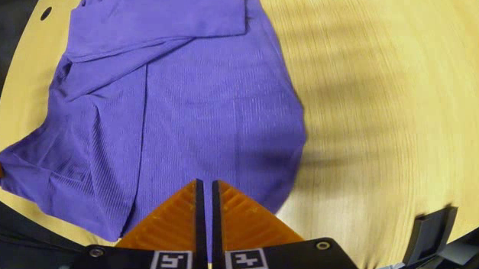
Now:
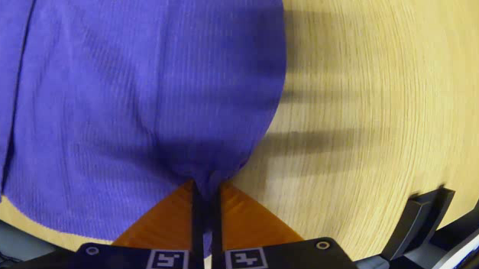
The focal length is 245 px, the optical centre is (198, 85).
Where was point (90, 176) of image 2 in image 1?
hidden
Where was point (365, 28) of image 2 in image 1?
[363, 112]
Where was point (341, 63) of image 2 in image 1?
[346, 141]
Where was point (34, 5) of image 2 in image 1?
[145, 119]
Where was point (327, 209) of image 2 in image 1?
[346, 235]
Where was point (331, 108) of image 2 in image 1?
[341, 171]
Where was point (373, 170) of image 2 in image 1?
[378, 206]
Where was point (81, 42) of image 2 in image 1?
[185, 146]
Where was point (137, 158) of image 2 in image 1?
hidden
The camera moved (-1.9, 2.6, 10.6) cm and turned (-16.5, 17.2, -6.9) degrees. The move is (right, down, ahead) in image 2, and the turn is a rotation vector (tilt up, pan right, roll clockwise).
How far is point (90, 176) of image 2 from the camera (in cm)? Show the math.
Match in image 1: hidden, so can't triangulate
Depth by eye ≈ 13.5 cm
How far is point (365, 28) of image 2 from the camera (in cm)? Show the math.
Match in image 1: (363, 112)
Lens distortion: too large to triangulate
Depth by eye ≈ 13.4 cm
